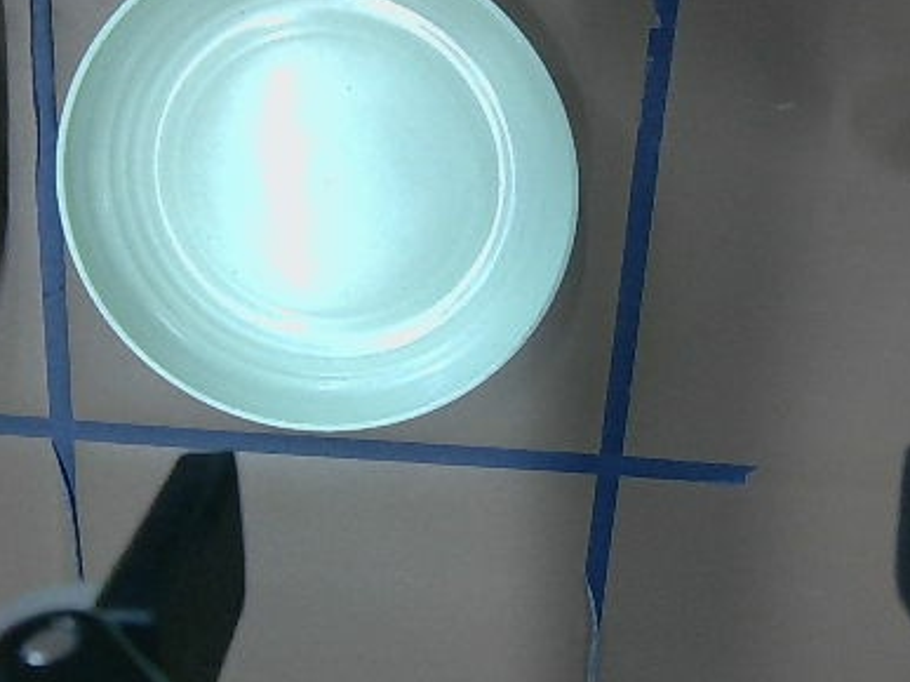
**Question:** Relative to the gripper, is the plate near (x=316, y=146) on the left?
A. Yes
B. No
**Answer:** A

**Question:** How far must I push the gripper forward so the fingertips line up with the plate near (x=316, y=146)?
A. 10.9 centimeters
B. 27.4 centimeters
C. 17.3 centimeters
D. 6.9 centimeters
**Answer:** B

